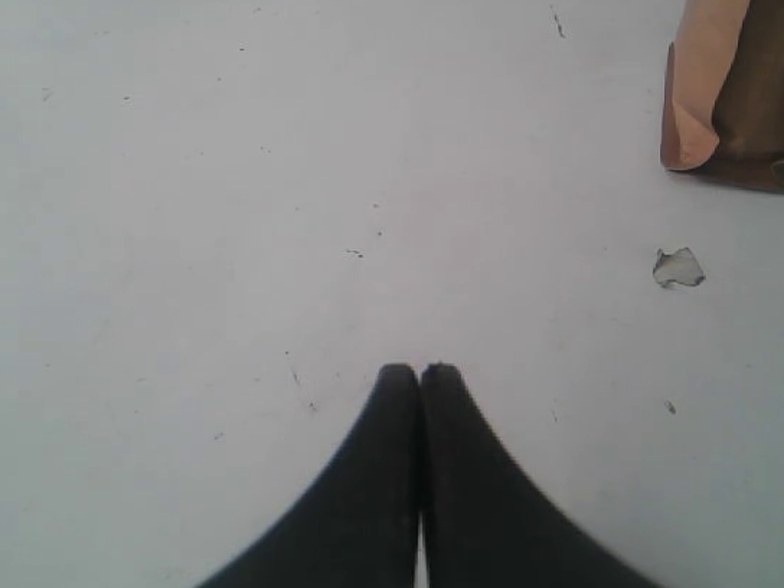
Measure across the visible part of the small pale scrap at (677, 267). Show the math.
Real span ≈ 1.9 cm
Edge pixels: (654, 269), (700, 266)
Apparent span = √((700 − 654)² + (269 − 266)²) = 46 px
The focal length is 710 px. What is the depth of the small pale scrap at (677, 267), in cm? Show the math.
Distance = focal length × real span / apparent span = 710 × 1.9 / 46 = 29.3 cm
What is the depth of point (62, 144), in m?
0.399
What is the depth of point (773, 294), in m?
0.284
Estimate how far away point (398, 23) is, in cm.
47.4
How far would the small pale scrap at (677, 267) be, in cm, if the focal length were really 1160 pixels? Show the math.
Distance = focal length × real span / apparent span = 1160 × 1.9 / 46 = 47.9 cm
